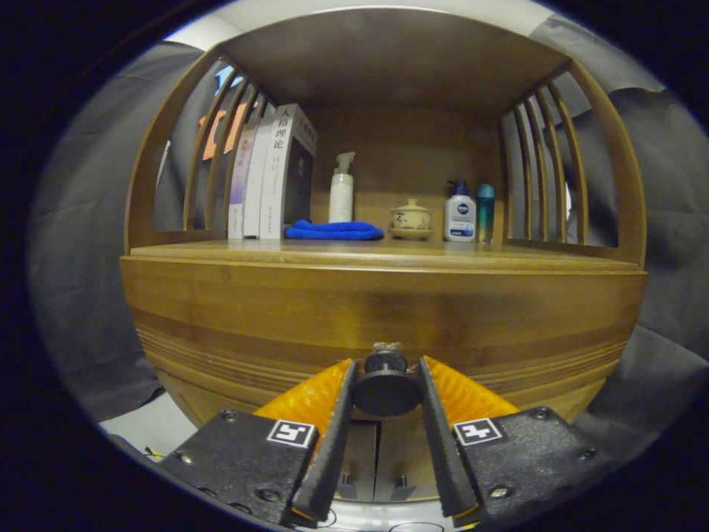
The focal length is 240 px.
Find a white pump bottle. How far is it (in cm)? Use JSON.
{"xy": [342, 180], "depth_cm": 42.6}
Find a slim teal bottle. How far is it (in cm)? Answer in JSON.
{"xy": [486, 191], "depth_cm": 45.3}
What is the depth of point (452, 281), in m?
0.140
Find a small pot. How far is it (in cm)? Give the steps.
Location: (409, 215)
Opposite edges: (391, 213), (430, 214)
Apparent span = √((430 - 391)² + (214 - 213)²) = 39 px
Physical span ≈ 7.0 cm
Depth = focal length × physical span / apparent span = 240 × 7.0 / 39 = 43.1 cm
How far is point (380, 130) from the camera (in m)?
0.456
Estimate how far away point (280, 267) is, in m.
0.136
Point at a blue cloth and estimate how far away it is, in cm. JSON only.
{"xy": [336, 230], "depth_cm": 34.9}
